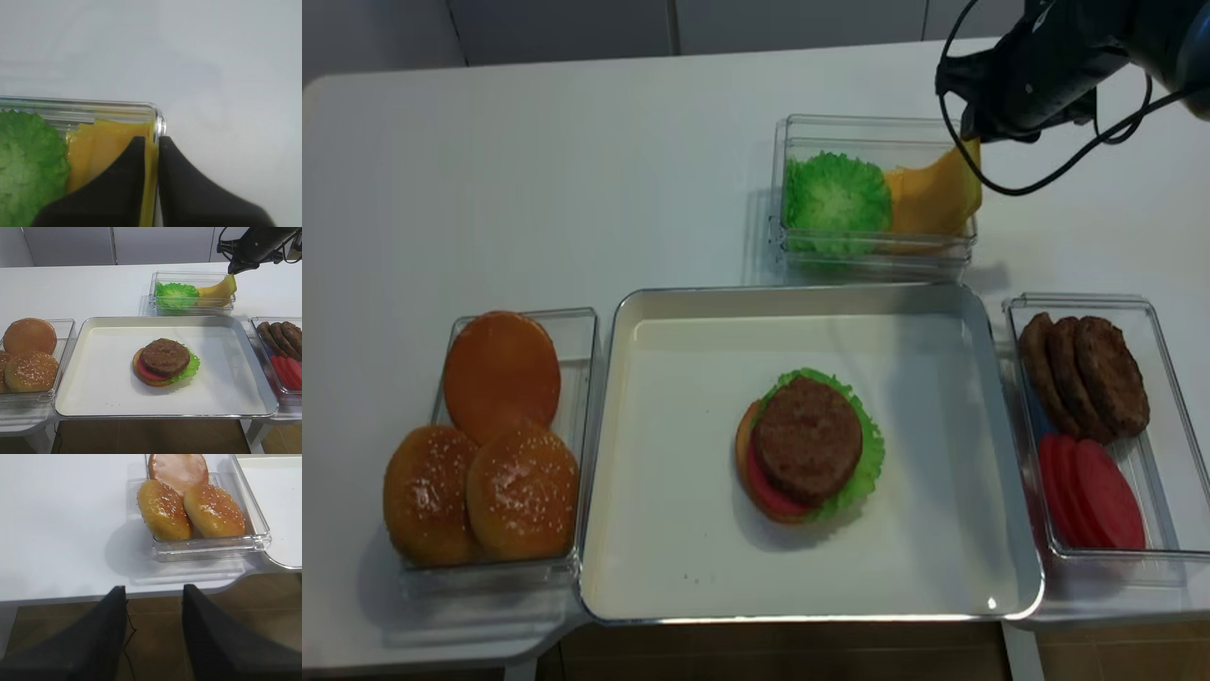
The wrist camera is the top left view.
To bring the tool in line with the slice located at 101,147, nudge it left.
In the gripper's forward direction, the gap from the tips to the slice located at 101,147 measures 6 centimetres.
